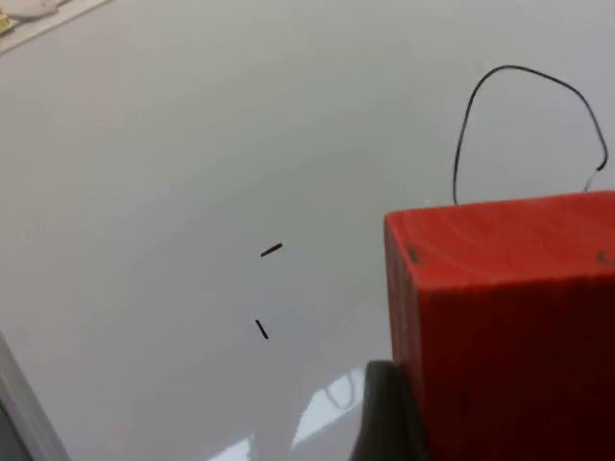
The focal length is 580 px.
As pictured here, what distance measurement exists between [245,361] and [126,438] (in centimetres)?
7.6

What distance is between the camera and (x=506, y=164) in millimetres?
349

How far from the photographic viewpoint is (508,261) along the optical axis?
0.089 m

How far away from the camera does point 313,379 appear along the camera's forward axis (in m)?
0.334

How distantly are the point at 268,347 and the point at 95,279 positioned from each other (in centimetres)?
10.4

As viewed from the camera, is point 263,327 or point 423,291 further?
point 263,327

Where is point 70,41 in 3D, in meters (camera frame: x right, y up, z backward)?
(-0.135, 0.118, -0.339)

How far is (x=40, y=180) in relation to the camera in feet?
1.087

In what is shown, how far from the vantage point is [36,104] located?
335 millimetres

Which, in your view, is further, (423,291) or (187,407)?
(187,407)

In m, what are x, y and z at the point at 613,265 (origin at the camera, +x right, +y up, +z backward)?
(0.043, -0.003, -0.082)

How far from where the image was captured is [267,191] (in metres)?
0.338

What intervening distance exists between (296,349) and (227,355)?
0.039 m

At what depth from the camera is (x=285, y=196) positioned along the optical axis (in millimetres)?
339

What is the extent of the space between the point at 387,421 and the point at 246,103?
278 millimetres

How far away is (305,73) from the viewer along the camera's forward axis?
1.133 ft

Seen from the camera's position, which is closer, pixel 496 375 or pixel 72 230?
pixel 496 375

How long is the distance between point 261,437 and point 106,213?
15.3cm

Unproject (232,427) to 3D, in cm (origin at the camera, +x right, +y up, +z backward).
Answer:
(-4.2, -10.1, -32.8)

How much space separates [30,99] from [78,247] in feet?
0.291

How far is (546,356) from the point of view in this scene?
0.085 meters
